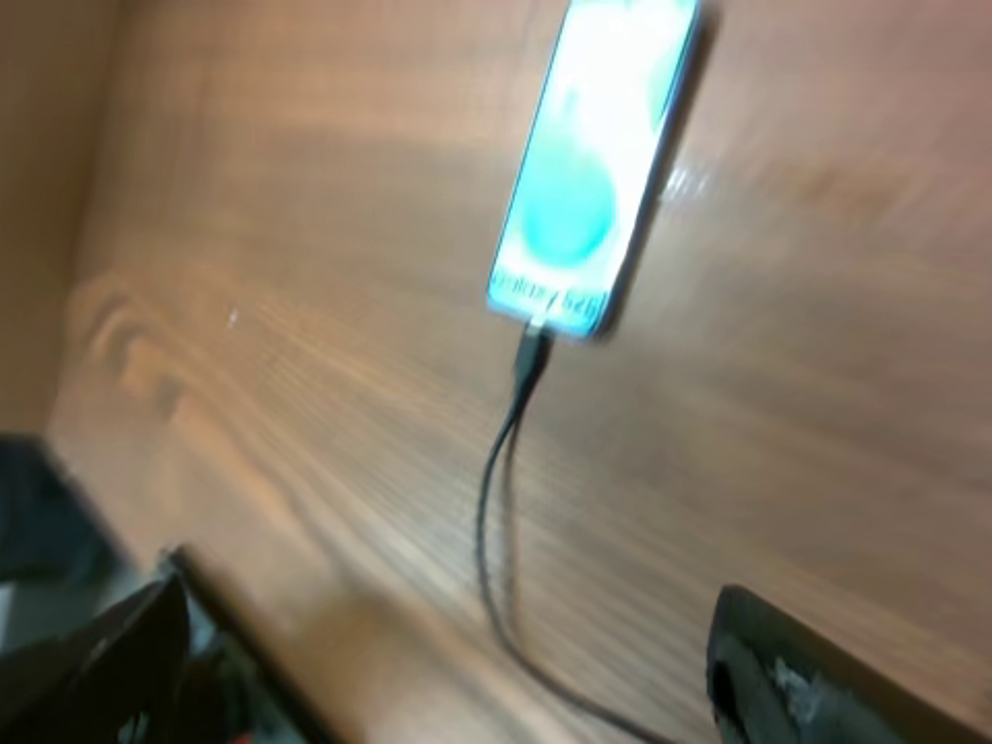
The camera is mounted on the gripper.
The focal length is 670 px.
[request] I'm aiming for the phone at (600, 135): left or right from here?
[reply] right
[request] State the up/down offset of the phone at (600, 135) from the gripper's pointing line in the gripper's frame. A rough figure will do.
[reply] 43 millimetres up
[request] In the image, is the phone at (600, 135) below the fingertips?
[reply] no
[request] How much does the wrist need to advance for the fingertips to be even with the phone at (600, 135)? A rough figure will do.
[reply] 242 millimetres
